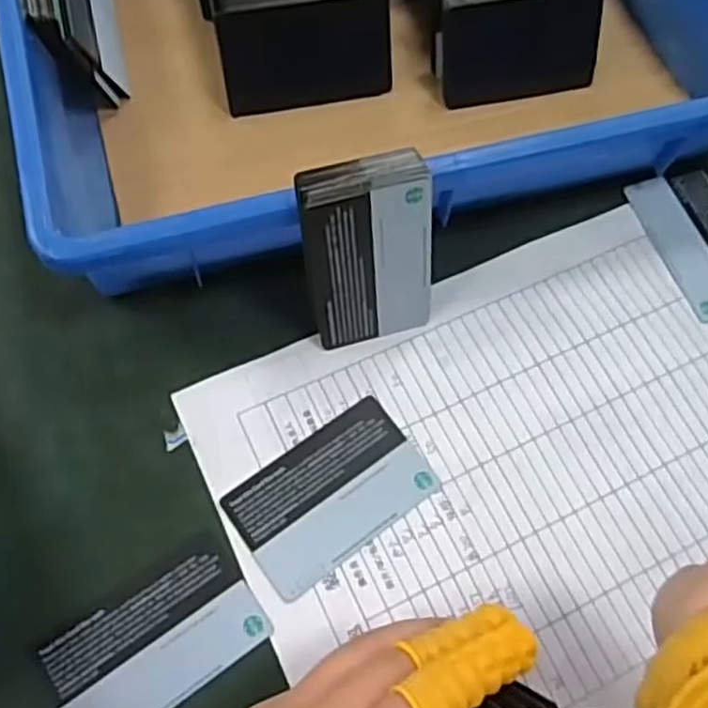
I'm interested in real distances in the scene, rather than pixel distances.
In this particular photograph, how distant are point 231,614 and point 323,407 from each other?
0.097 m

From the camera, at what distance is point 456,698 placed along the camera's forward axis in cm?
22.0

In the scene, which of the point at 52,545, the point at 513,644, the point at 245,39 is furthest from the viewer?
the point at 245,39

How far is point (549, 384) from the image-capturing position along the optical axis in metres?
0.354

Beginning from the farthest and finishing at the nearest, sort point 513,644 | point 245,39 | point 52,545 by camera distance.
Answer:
point 245,39 → point 52,545 → point 513,644

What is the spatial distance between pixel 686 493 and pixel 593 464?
0.043m

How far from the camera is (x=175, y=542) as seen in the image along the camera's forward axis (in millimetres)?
319

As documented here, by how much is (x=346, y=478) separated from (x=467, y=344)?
88mm

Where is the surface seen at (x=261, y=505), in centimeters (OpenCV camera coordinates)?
(-4.0, 6.6, 32.4)

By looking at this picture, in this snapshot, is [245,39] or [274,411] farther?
[245,39]

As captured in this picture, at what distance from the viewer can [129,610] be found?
306mm

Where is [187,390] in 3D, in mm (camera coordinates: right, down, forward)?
(-77, 17, 344)

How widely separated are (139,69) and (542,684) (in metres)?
0.363

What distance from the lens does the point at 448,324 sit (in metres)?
0.365

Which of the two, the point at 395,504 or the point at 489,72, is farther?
the point at 489,72

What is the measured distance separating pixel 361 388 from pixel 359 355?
0.017m

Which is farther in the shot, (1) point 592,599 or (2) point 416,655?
(1) point 592,599

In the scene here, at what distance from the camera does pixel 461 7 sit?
14.94 inches

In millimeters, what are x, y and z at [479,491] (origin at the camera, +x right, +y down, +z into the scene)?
(56, 62, 333)

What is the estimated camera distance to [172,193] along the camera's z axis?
0.377 meters

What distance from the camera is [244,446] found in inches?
13.17

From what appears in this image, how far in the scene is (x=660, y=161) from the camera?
0.383 metres

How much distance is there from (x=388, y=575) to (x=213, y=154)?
0.753ft
